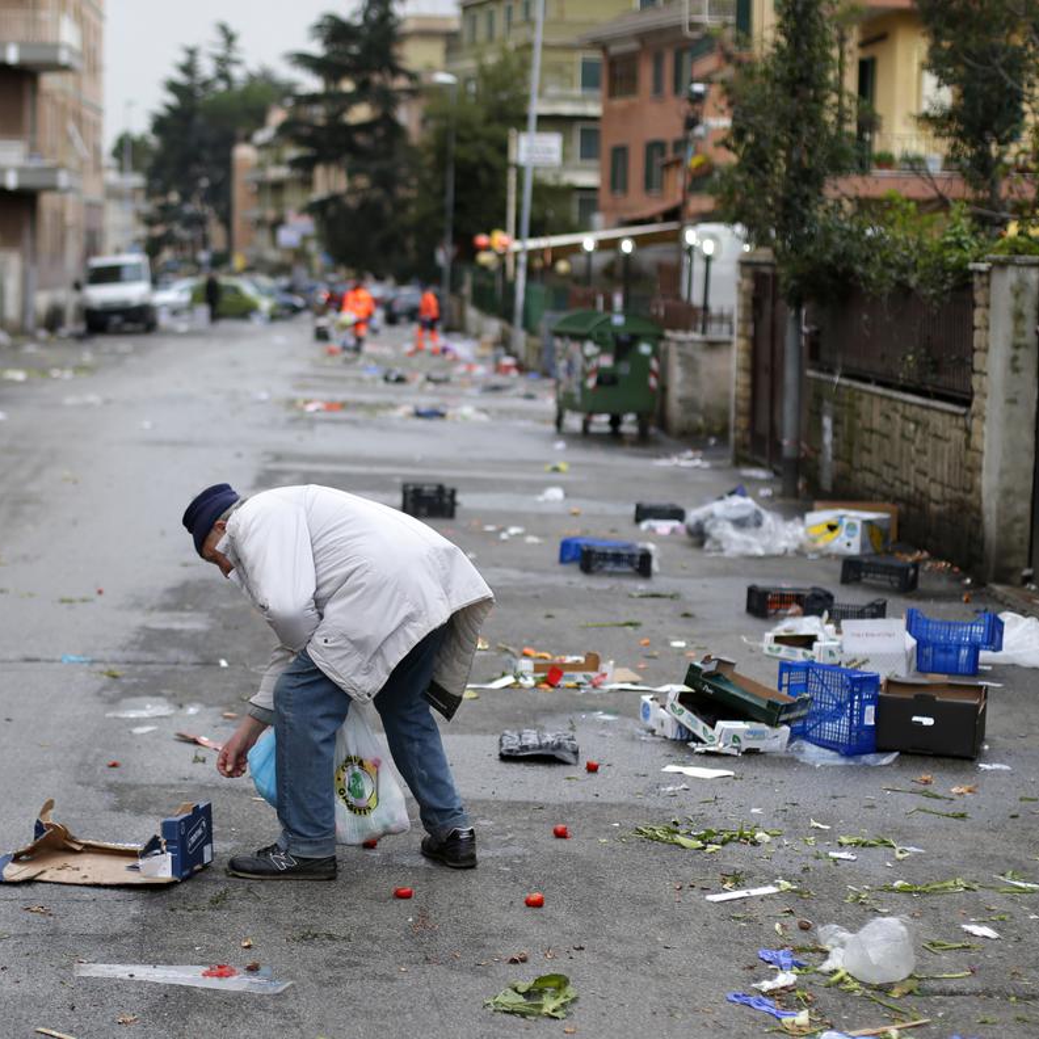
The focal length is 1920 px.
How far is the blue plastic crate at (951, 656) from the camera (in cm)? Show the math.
Opposite edges: (915, 657), (979, 659)
Physical size ≈ 35.0 cm
Size in the image = √((979 − 915)² + (659 − 657)²) = 64 px
Distance = focal length × physical size ÷ size in the image = 1920 × 35.0 ÷ 64 = 1050.0 cm
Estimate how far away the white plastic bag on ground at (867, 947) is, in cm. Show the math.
Opposite edges: (822, 947), (916, 947)
Physical size ≈ 27.7 cm
Size in the image = 916 − 822 = 94 px
Distance = focal length × physical size ÷ size in the image = 1920 × 27.7 ÷ 94 = 565.8 cm
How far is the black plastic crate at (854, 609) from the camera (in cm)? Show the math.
Opposite edges: (828, 611), (887, 608)
Physical size ≈ 36.7 cm
Size in the image = √((887 − 828)² + (611 − 608)²) = 59 px
Distance = focal length × physical size ÷ size in the image = 1920 × 36.7 ÷ 59 = 1194.3 cm
